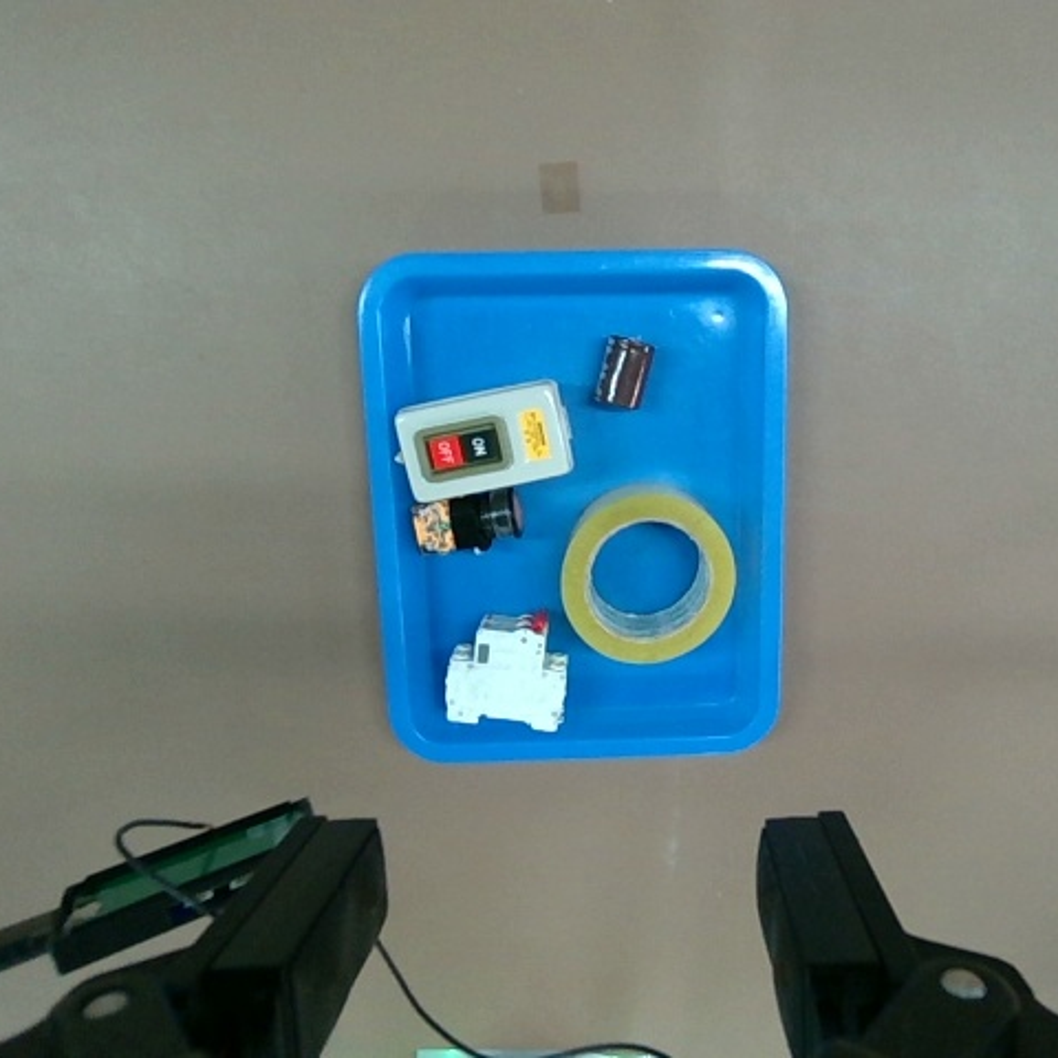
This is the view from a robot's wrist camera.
the blue tray measured width: 263 mm
gripper opening for the tape at column 655, row 638: 109 mm
the blue tray depth (from camera): 548 mm
the tape at column 655, row 638 z distance from camera: 558 mm
